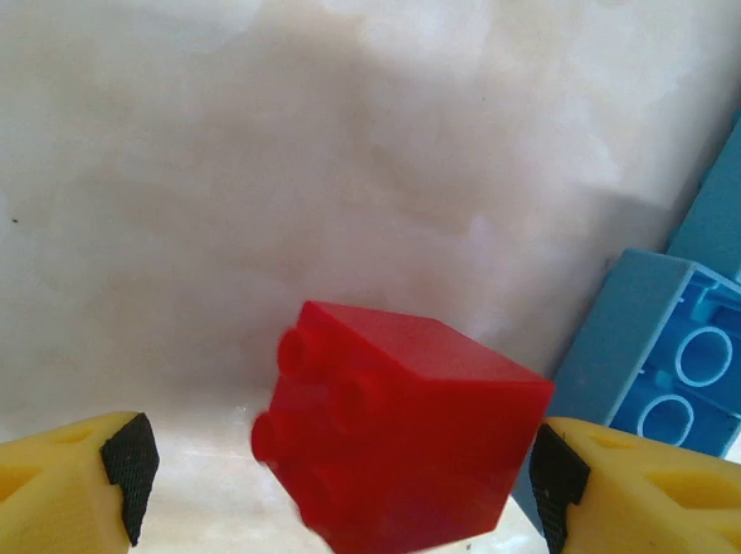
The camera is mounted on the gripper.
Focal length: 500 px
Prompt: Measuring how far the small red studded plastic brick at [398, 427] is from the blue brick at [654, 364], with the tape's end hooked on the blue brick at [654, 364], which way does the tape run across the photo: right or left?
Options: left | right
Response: left

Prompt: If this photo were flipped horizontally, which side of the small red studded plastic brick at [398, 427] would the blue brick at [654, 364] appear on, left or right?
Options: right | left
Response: left

